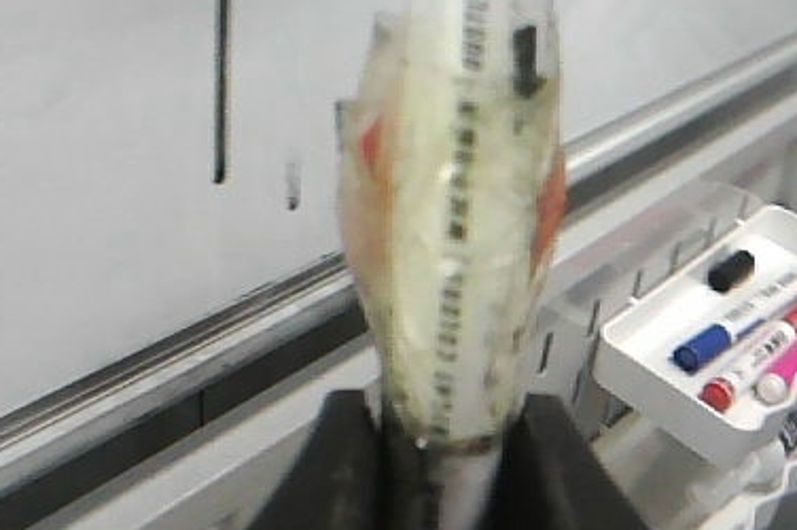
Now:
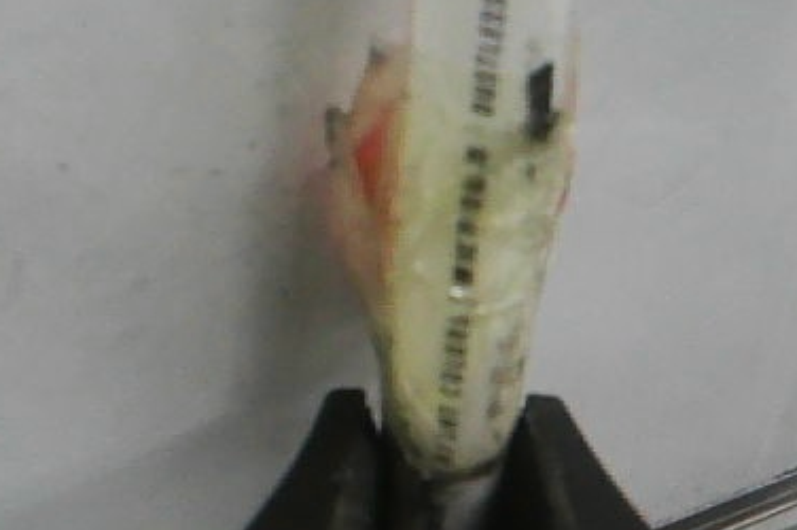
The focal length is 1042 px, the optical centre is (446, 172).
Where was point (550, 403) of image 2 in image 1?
on the gripper
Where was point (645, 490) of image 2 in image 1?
[117, 323]
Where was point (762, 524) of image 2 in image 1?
[232, 336]
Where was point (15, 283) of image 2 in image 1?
out of view
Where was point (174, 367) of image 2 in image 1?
out of view
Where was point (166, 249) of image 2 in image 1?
out of view
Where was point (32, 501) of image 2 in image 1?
out of view
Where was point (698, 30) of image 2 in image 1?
out of view
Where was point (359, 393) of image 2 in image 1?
on the gripper
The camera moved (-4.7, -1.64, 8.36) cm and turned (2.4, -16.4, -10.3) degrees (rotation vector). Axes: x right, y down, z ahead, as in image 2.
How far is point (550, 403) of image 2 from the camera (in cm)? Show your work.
Match in image 1: it moves with the camera, so can't triangulate
Estimated depth ~ 11.0 cm
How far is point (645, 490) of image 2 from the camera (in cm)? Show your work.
Match in image 1: (117, 323)
Lens distortion: small
With the camera's turn undone = (117, 323) rotated by (-2.4, 16.4, 10.3) degrees = (399, 327)
Parallax in x = 399 - 645 = -246 px
Pixels from centre = 399 - 446 = -47 px
Depth = (focal length * move right - pixels from centre * move ahead) / parallax = (1042 * (-4.7) - (-47) * 8.36) / (-246) = (-4897.4 - (-392.92)) / (-246) = -4504.48 / (-246) = 18.3 cm
